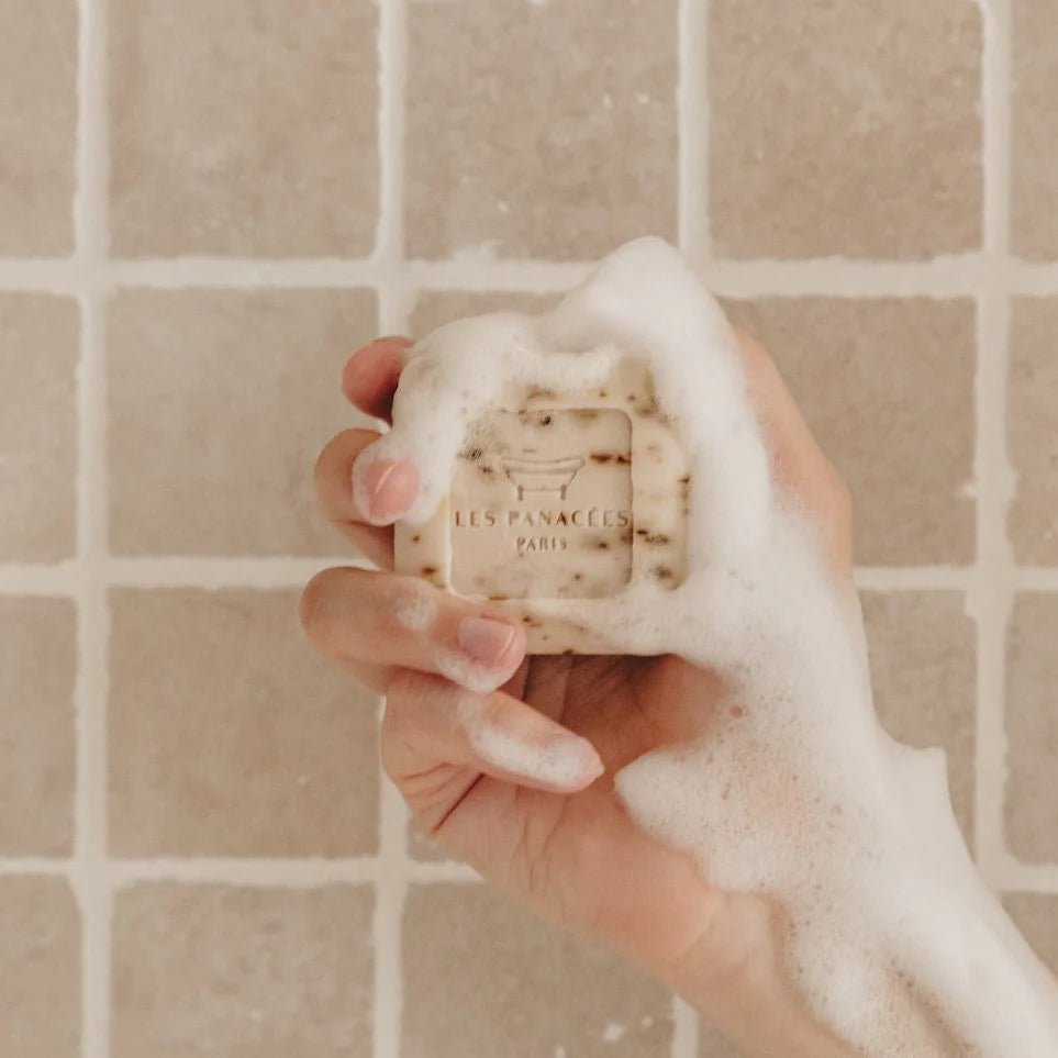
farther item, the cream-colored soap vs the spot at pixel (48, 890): spot at pixel (48, 890)
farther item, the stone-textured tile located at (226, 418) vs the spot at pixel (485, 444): stone-textured tile located at (226, 418)
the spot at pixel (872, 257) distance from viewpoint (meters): 0.510
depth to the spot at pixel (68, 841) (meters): 0.525
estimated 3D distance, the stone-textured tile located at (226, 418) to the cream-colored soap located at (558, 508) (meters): 0.145
